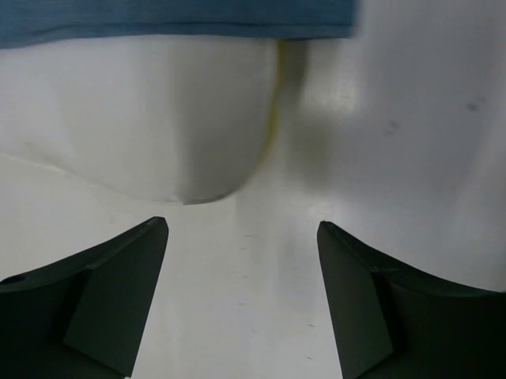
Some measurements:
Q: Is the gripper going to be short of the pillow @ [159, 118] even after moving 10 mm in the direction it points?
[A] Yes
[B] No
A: [A]
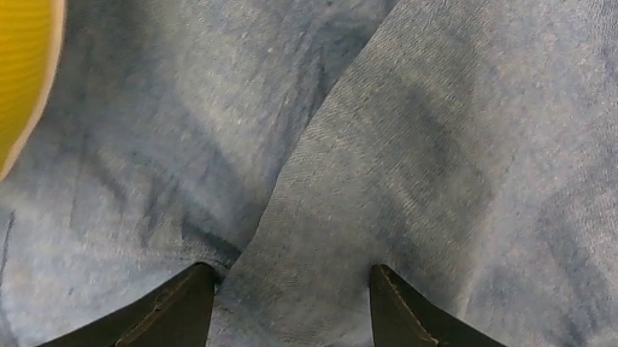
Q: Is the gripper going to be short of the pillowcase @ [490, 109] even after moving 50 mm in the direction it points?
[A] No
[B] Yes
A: [A]
